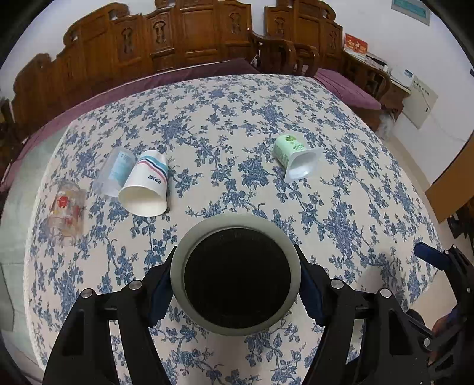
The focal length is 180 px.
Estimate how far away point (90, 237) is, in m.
0.227
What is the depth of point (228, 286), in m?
0.087
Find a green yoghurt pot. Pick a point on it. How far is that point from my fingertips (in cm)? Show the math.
Where the fingertips would meet: at (236, 248), depth ≈ 13.1 cm
Green yoghurt pot: at (293, 157), depth ≈ 25.3 cm
Forward = object depth − fingertip depth = 25.3 − 13.1 = 12.2 cm
Right of the fingertips ≈ 8.4 cm
Down from the fingertips ≈ -9.9 cm
Distance = √(forward² + right² + down²) = √(12.2² + 8.4² + (-9.9)²) = 17.8 cm
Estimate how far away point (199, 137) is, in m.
0.342
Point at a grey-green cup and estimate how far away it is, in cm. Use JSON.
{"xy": [234, 243], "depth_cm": 9.0}
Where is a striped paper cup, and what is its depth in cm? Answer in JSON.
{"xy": [147, 187], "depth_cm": 20.8}
